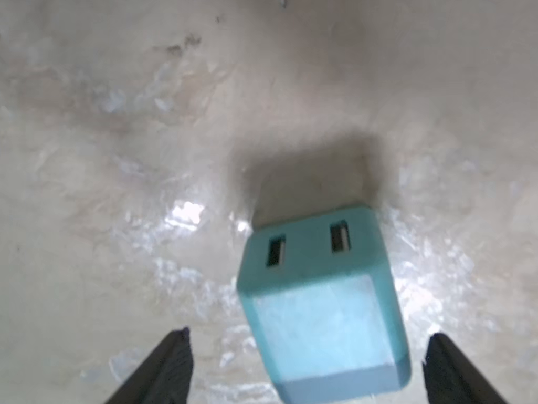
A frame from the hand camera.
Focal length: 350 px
Operator: Find the distance between the teal plug @ [315, 283] and the camera. Reply in plain English.
Robot: Estimated at 3.4 inches.
Operator: Width across the teal plug @ [315, 283], please. Reply in plain English.
Robot: Around 1.5 inches, I'd say.
